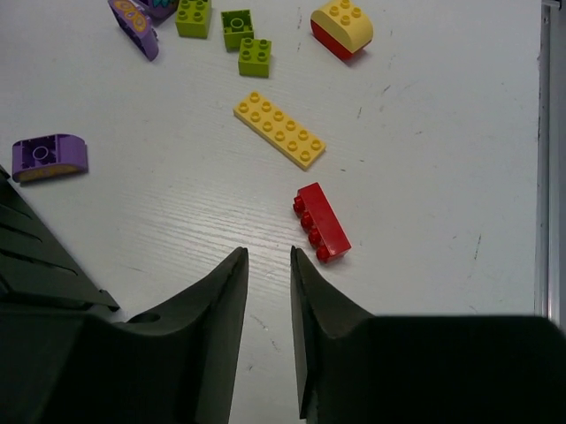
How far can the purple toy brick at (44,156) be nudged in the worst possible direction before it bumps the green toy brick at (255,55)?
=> Roughly 168 millimeters
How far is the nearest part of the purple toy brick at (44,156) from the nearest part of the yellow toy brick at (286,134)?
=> Roughly 144 millimeters
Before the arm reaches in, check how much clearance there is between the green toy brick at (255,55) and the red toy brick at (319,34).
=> Roughly 53 millimeters
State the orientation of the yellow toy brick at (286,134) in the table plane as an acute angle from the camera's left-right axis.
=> Roughly 41°
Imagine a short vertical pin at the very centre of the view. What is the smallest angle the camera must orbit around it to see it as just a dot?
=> Roughly 19°
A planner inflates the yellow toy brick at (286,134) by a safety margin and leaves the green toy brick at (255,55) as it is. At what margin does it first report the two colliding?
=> Roughly 31 millimeters
